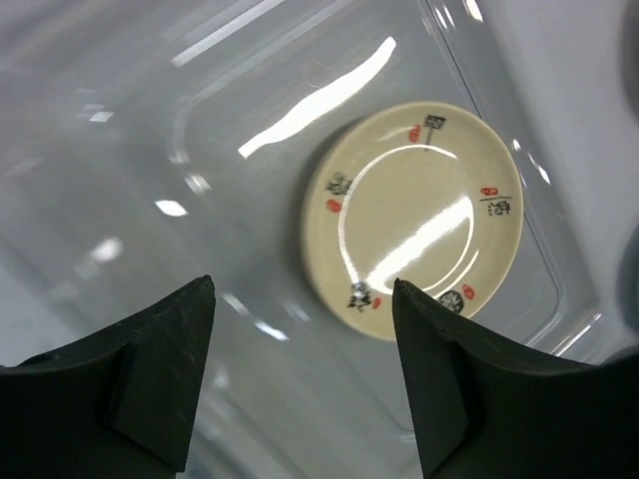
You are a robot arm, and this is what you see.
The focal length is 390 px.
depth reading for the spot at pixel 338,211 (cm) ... 23.7
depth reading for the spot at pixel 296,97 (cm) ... 22.8
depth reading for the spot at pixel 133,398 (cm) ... 8.2
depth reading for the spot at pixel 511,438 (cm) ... 6.1
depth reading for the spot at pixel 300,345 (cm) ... 26.1
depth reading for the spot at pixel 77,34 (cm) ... 19.1
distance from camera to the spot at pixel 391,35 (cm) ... 23.7
